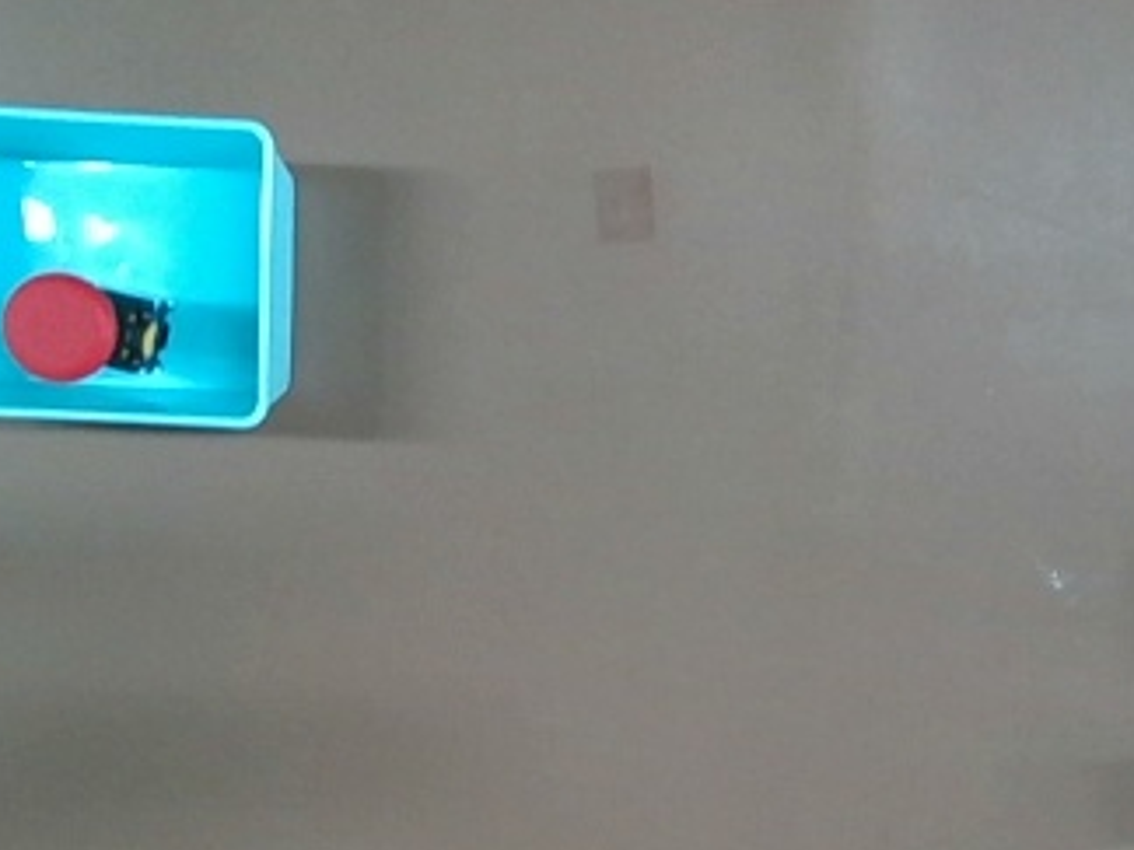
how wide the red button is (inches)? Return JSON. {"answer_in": 1.5}
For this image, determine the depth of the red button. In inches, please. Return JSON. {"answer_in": 18.7}
